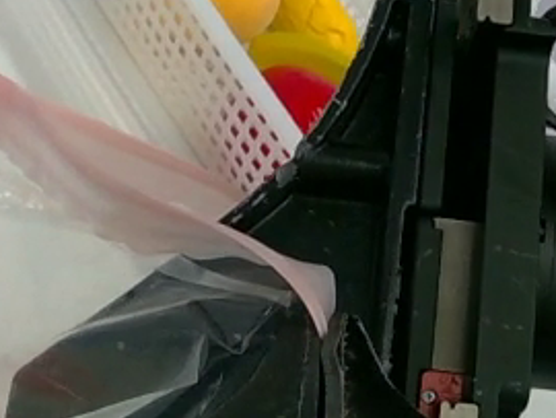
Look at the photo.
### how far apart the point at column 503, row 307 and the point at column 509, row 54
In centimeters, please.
Around 4.9 centimeters.

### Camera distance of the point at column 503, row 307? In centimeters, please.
That's 14.2 centimeters.

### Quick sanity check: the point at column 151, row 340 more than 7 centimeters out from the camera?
yes

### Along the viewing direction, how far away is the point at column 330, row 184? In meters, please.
Roughly 0.167 meters.

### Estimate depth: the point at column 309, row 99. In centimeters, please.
Its depth is about 43.2 centimeters.

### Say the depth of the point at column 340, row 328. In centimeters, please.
13.7 centimeters or so.

